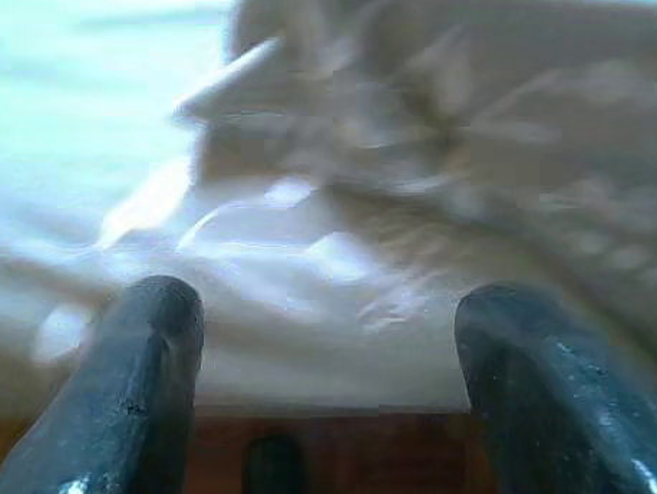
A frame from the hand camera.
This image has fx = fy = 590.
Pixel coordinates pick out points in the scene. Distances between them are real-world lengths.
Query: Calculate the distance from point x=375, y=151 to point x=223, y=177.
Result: around 0.062 m
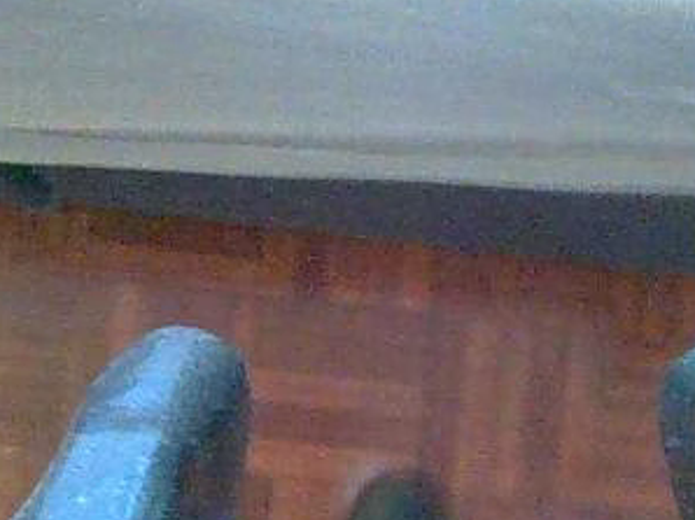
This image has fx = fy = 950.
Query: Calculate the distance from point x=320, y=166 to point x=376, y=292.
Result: around 0.259 m
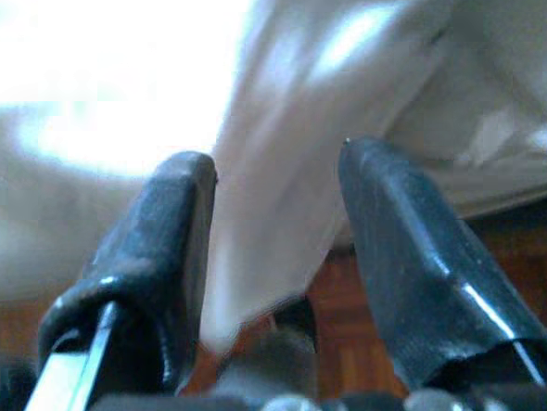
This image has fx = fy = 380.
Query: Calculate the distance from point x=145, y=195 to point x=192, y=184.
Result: around 0.009 m
